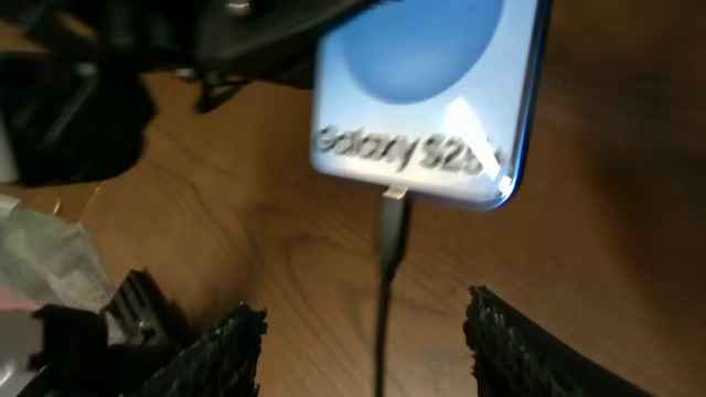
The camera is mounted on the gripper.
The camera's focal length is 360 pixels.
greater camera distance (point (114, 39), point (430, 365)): point (430, 365)
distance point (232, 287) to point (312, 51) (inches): 14.3
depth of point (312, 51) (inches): 5.4
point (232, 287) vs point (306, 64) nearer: point (306, 64)
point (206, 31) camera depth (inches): 5.1
